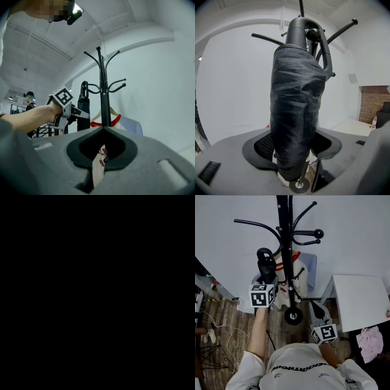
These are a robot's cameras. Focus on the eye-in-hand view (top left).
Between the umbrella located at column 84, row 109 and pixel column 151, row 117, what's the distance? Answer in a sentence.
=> The distance is about 0.547 m.
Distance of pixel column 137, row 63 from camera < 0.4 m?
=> no
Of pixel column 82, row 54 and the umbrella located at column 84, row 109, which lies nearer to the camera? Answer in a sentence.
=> That would be the umbrella located at column 84, row 109.
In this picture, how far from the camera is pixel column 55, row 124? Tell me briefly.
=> About 0.190 m from the camera.
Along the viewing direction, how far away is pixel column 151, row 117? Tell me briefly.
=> Somewhere near 0.356 m.
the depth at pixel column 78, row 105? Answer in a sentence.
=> Its depth is about 0.298 m.
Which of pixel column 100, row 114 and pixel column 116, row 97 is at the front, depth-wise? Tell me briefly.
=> Closer: pixel column 100, row 114
